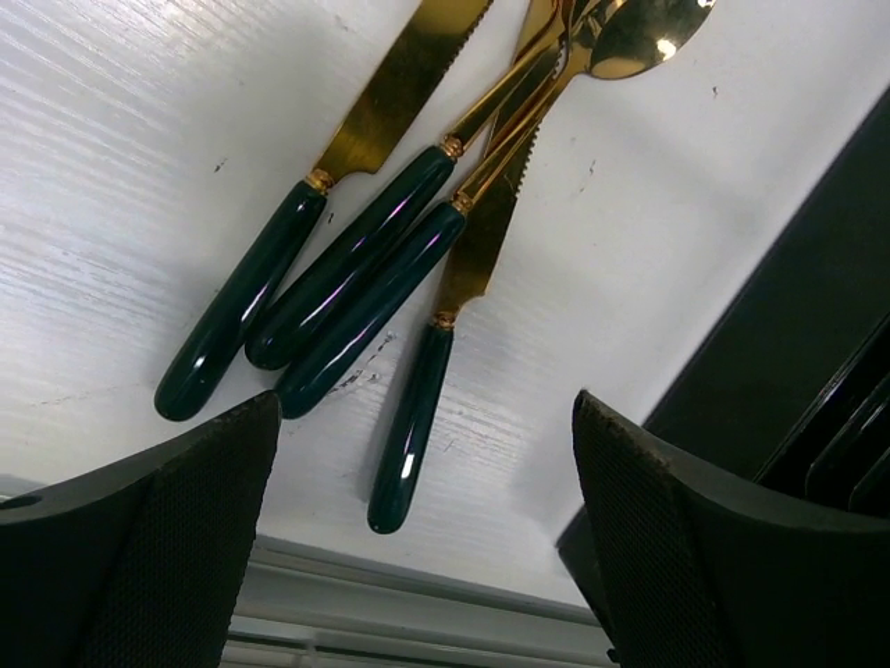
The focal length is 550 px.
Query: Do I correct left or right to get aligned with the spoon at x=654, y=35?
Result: The answer is right.
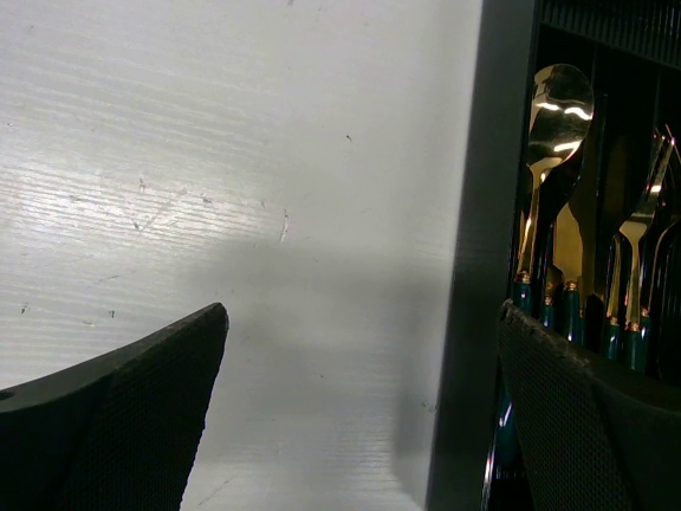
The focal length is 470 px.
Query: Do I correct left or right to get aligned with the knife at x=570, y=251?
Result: The answer is right.
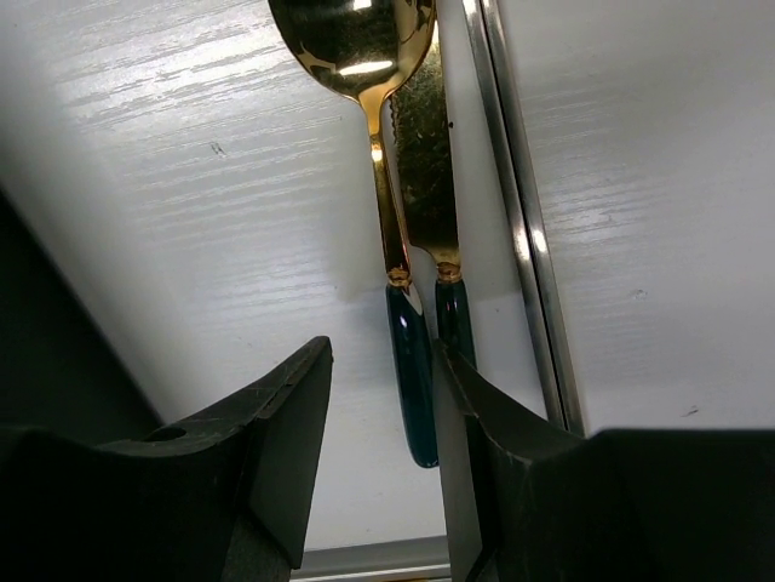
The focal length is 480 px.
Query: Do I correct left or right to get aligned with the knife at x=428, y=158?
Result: The answer is right.
